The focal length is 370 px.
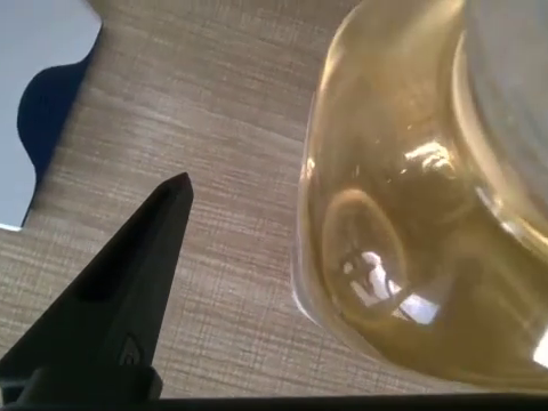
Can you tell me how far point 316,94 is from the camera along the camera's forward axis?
199 mm

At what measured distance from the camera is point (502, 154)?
0.694ft

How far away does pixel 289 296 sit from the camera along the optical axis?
0.185 metres

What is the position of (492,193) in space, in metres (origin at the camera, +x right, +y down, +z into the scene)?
(0.125, -0.007, 0.203)

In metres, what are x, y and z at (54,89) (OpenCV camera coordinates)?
(-0.106, -0.056, 0.189)

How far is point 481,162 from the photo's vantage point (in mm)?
207

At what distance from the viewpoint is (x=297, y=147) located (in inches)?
7.69

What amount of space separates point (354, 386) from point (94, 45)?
0.714 ft

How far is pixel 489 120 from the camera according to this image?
0.703 feet

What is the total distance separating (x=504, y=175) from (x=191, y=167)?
0.176m

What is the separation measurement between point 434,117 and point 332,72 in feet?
0.208

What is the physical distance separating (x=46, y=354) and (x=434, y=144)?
19.8 centimetres

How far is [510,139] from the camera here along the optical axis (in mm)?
215

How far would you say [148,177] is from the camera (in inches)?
7.34

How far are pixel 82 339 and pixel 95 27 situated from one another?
179mm

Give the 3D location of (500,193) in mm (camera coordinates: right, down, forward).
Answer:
(130, -7, 204)

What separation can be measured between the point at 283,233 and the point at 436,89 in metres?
0.122

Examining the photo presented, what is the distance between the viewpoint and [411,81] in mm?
207
